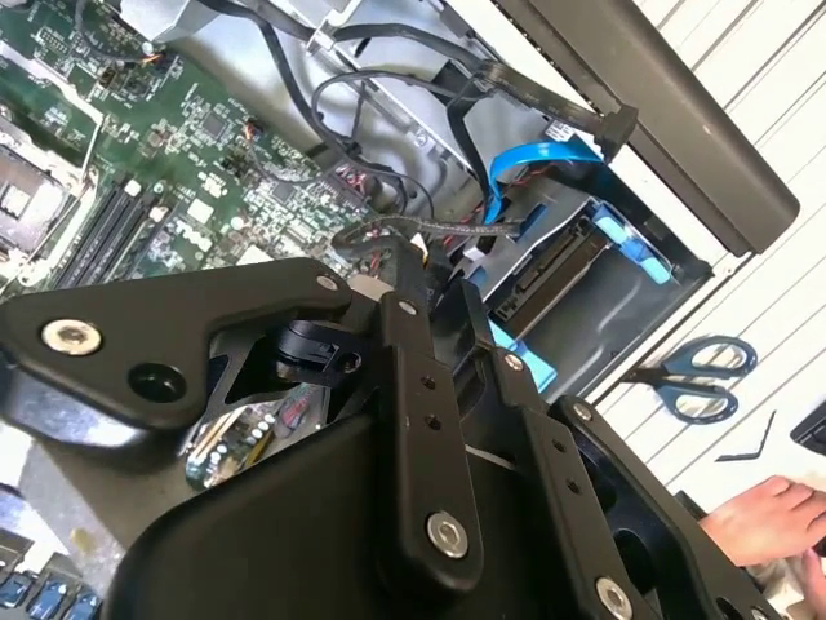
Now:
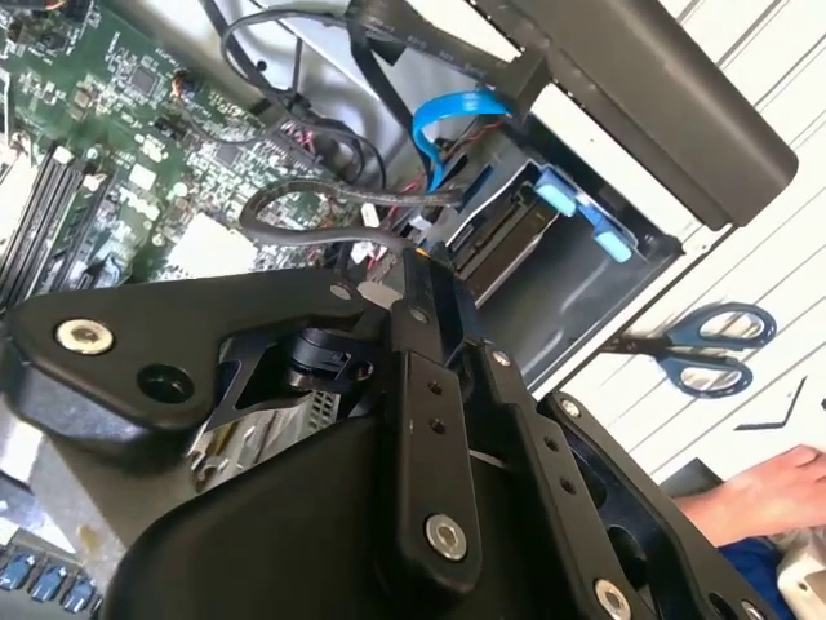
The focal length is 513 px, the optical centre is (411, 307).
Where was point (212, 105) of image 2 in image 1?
[274, 148]
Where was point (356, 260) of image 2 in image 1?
hidden
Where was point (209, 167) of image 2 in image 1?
[264, 203]
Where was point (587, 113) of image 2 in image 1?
[643, 159]
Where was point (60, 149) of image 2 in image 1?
[132, 183]
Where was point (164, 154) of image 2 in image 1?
[223, 190]
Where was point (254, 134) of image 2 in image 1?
[310, 176]
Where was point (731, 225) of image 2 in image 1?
[750, 253]
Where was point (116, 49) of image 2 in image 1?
[192, 97]
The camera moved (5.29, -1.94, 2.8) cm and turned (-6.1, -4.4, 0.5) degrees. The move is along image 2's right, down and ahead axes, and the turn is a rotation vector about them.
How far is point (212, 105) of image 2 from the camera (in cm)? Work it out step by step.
In image 1: (274, 148)
Lens distortion: small
Without the rotation = (274, 148) rotated by (6.1, 4.4, -0.5) degrees = (309, 90)
Shift in x = 309 − 212 = 97 px
Pixels from centre = 309 − 411 = -102 px
Depth = (focal length × move right − pixels from centre × move ahead) ÷ shift = (513 × 5.29 − (-102) × 2.8) ÷ 97 = (2713.77 − (-285.6)) ÷ 97 = 2999.37 ÷ 97 = 30.9 cm
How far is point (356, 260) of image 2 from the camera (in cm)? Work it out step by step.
In image 1: hidden, so can't triangulate
Depth ≈ 29.8 cm
